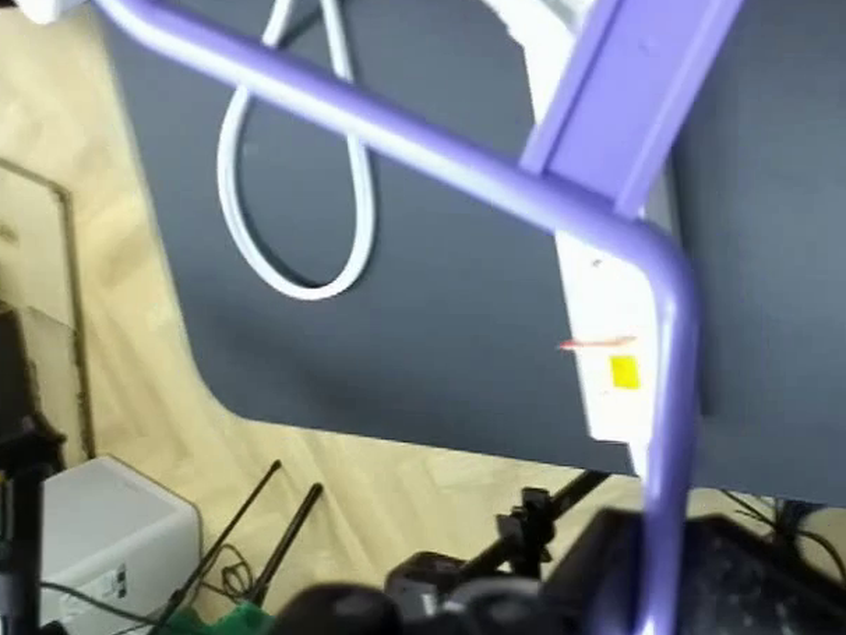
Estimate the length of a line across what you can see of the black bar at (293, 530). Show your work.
Actual size ~ 27.6 cm
Opposite edges: (252, 601), (321, 485)
Size in the image = sqrt((321 - 252)**2 + (601 - 485)**2) = 135 px
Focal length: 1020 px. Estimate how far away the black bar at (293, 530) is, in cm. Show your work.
Distance from the camera = focal length * actual size / size in the image = 1020 * 27.6 / 135 = 208.5 cm
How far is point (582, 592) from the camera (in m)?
0.132
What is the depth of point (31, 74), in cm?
216.7
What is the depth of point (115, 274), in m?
2.281
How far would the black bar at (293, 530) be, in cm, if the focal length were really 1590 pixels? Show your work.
Distance from the camera = focal length * actual size / size in the image = 1590 * 27.6 / 135 = 325.1 cm
